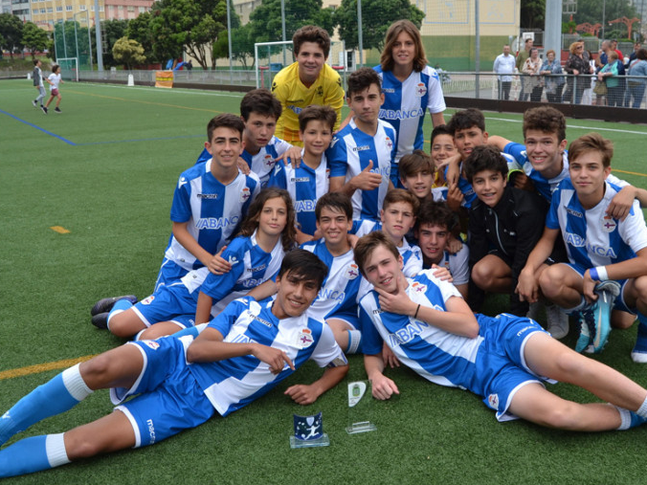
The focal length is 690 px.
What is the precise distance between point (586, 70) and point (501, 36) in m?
16.9

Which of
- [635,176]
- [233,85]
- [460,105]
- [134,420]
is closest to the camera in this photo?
[134,420]

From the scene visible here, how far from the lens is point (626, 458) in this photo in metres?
2.91

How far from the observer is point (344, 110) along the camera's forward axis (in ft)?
63.7

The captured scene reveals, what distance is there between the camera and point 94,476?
9.59ft

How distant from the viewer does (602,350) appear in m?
4.05

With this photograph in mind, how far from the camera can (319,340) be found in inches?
139

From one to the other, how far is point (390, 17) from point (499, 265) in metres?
35.0

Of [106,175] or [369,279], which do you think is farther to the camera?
[106,175]

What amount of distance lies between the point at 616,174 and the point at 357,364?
7048mm

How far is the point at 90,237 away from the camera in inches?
278

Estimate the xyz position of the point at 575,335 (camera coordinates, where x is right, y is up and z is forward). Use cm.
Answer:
(158, -58, 432)

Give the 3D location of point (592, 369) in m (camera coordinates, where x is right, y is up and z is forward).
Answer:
(1.17, -0.55, 2.99)

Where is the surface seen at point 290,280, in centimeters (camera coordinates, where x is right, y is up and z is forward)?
(-16, -19, 343)

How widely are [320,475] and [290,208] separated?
177 cm

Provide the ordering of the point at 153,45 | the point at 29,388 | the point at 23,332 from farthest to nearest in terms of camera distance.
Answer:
the point at 153,45, the point at 23,332, the point at 29,388

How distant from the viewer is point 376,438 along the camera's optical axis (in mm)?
3183

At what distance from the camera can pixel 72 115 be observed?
22.6 meters

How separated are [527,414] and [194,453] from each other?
152cm

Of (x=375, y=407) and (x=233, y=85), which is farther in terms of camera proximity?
(x=233, y=85)

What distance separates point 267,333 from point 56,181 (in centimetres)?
800

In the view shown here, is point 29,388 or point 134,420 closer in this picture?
point 134,420

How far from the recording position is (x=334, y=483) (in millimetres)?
2833
